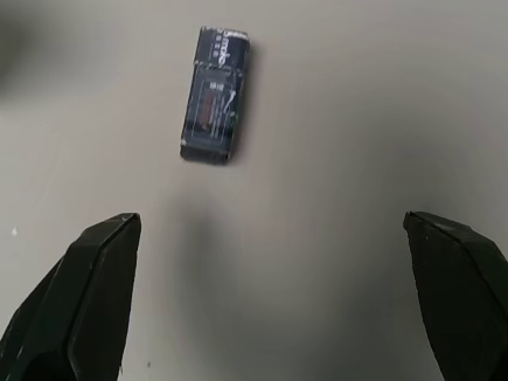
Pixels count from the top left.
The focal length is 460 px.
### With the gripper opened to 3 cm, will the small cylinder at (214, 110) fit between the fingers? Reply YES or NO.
YES

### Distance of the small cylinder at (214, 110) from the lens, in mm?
approximately 148 mm

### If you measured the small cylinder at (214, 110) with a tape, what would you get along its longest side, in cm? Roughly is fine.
approximately 4 cm

